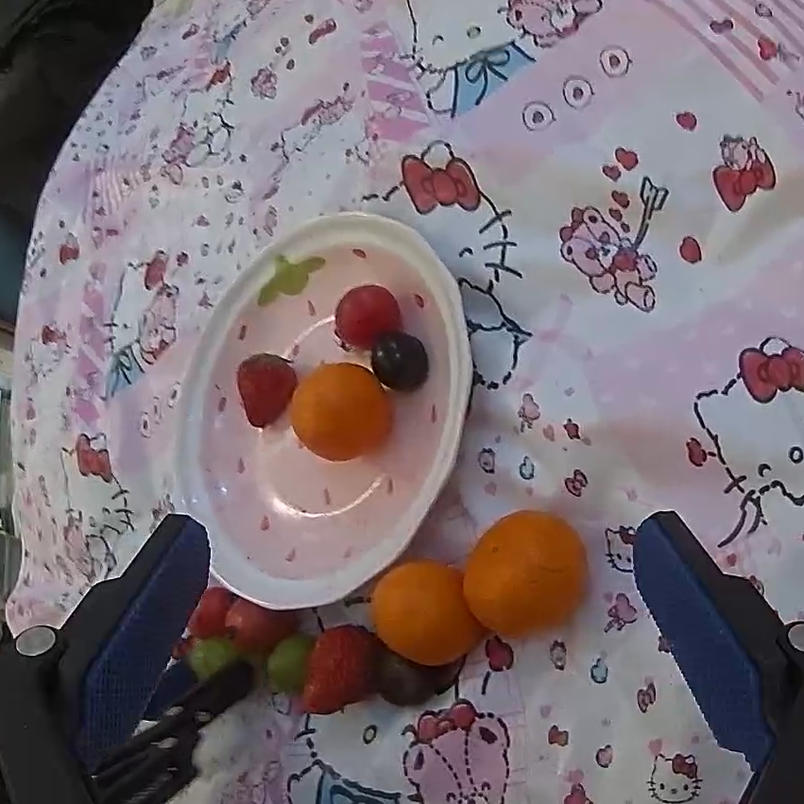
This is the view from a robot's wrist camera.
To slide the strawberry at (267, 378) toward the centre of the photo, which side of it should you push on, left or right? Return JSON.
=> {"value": "left"}
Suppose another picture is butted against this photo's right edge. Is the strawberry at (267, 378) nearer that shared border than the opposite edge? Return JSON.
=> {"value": "no"}
